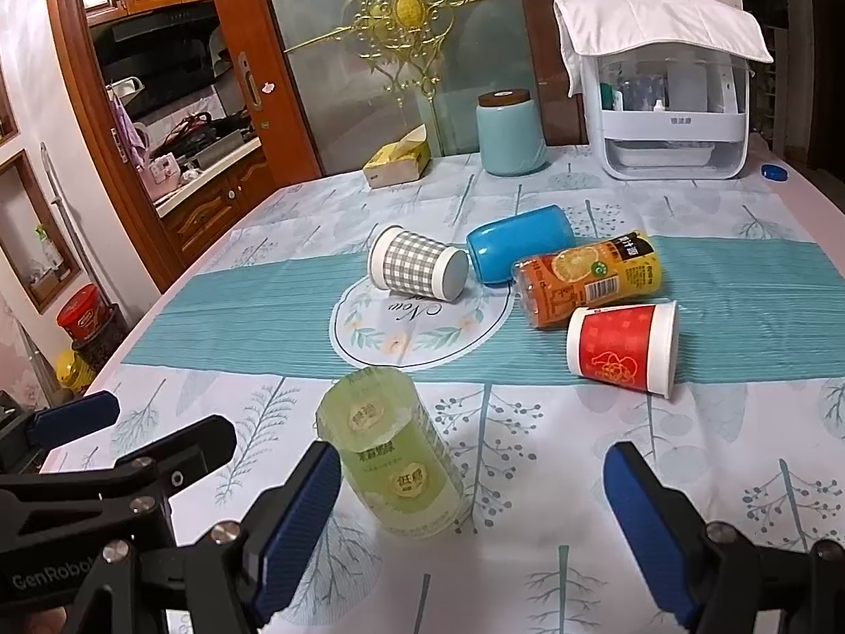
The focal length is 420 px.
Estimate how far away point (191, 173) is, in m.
1.352
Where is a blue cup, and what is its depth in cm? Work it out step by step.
Location: (498, 243)
Edges: (472, 262), (569, 223)
Size in pixels = √((569 − 472)² + (262 − 223)²) = 105 px
True size ≈ 10.5 cm
Distance = focal length × true size / size in pixels = 420 × 10.5 / 105 = 42.0 cm
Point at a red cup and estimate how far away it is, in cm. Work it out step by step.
Location: (625, 346)
Edges: (621, 385), (622, 305)
Size in pixels = √((622 − 621)² + (385 − 305)²) = 80 px
True size ≈ 5.7 cm
Distance = focal length × true size / size in pixels = 420 × 5.7 / 80 = 29.9 cm
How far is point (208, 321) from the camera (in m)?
0.509
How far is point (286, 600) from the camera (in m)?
0.070
